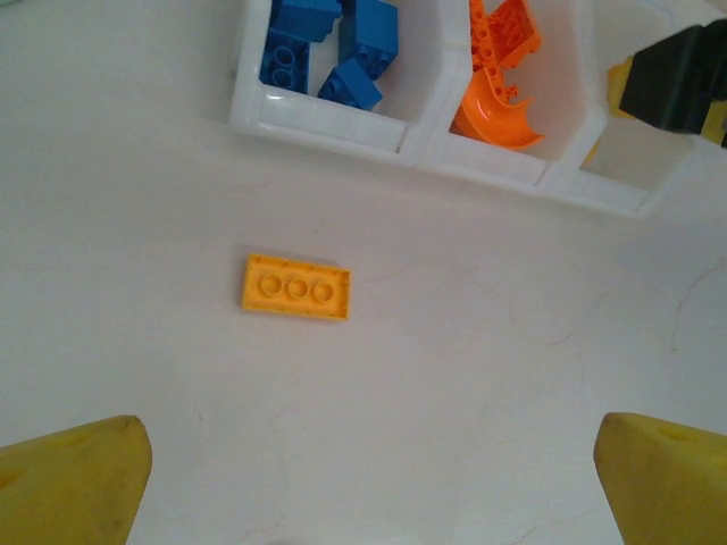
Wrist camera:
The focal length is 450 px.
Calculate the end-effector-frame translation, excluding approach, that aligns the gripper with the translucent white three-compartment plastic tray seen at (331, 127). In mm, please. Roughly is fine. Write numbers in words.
Twenty-three millimetres left; thirty-four millimetres up.

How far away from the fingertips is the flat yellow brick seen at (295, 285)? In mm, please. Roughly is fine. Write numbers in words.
One hundred seventy-six millimetres.

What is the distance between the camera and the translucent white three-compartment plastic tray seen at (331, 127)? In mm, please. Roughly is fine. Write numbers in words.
Two hundred sixty-four millimetres.

